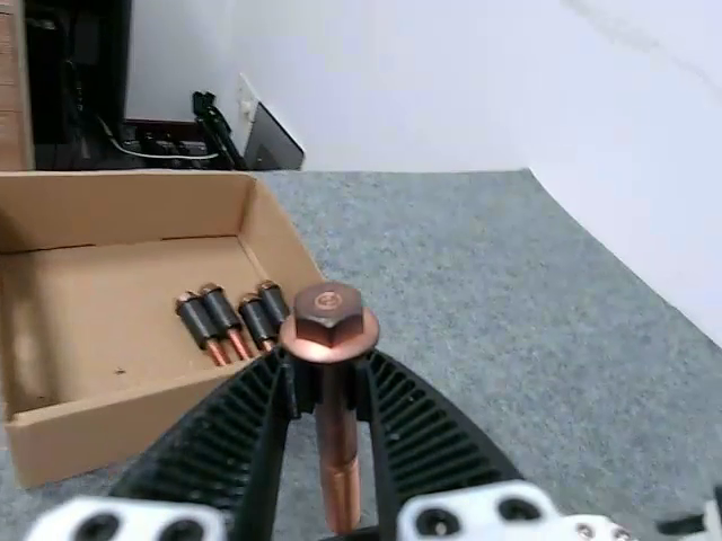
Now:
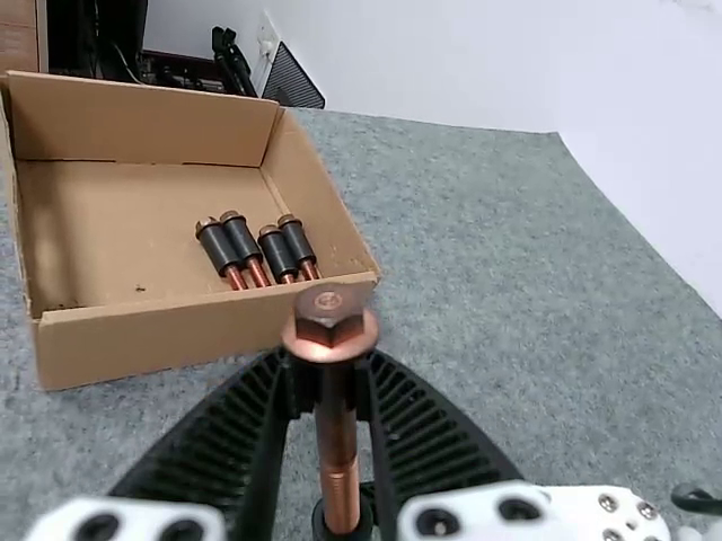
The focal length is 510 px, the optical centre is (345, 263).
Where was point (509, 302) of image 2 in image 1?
[493, 343]
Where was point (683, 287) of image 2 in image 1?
[667, 310]
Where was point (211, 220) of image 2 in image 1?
[190, 295]
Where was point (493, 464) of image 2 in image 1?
on the gripper
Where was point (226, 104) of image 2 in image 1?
[199, 180]
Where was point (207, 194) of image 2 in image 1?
[185, 267]
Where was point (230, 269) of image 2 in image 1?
[210, 343]
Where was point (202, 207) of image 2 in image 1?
[181, 282]
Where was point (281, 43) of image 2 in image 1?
[259, 103]
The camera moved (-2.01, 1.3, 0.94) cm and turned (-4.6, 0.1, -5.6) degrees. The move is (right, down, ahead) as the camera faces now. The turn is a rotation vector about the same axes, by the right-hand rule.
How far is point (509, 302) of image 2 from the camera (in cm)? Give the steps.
Match in image 1: (493, 343)
Lens distortion: small
With the camera's turn undone = (493, 343) rotated by (4.6, -0.1, 5.6) degrees = (484, 315)
Disparity in x = 484 - 509 = -25 px
Pixels from centre = 484 - 345 = 139 px
Depth = (focal length · move right - pixels from centre · move ahead) / disparity = (510 · (-2.01) - 139 · 0.94) / (-25) = (-1025.1 - 130.66) / (-25) = -1155.76 / (-25) = 46.2 cm
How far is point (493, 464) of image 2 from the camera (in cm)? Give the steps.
Match in image 1: it moves with the camera, so can't triangulate
Depth by eye ≈ 8.7 cm
